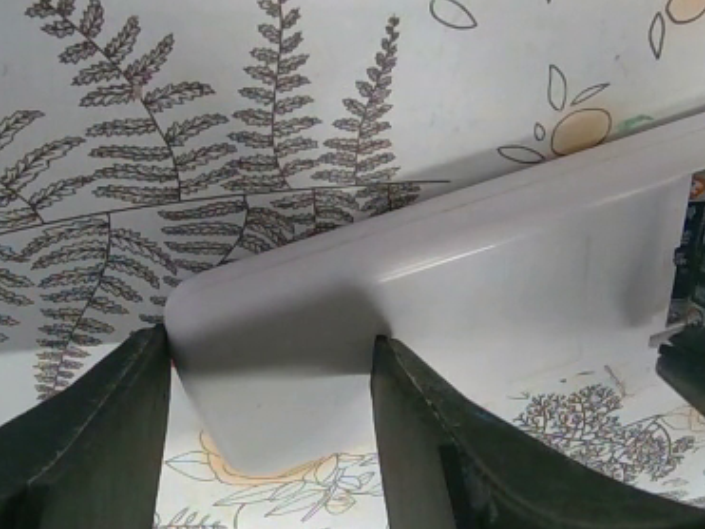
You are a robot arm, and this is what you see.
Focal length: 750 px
Fingertips: closer than 30 mm to the fern-printed table cover near x=37, y=59?
=> no
